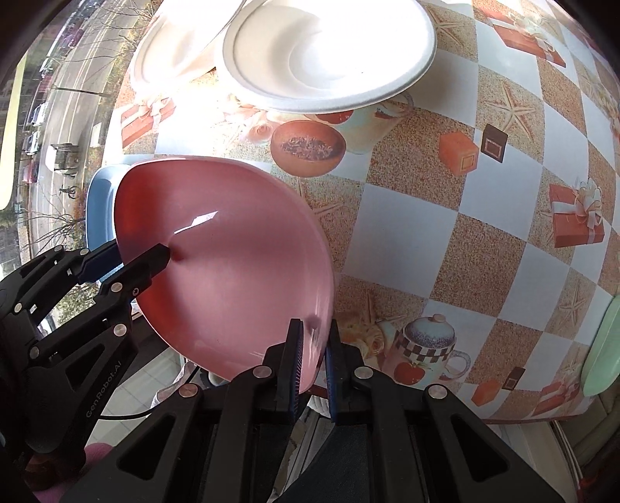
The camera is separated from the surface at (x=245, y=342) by 6.2 inches.
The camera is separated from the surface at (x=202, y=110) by 4.8 inches.
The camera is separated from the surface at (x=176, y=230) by 5.7 inches.
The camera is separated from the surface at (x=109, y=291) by 3.9 inches.
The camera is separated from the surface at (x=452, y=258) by 4.5 inches.
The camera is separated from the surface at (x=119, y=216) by 4.7 inches.
